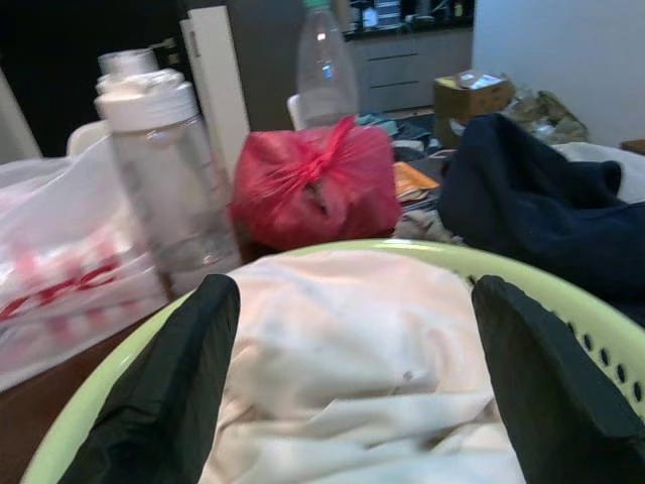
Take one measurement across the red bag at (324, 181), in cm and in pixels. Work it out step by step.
Physical size ≈ 15.7 cm
Edge pixels: (234, 193), (393, 172)
Apparent size = √((393 - 234)² + (193 - 172)²) = 160 px
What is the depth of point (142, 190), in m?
0.26
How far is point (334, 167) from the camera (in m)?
0.38
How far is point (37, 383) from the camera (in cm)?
29.5
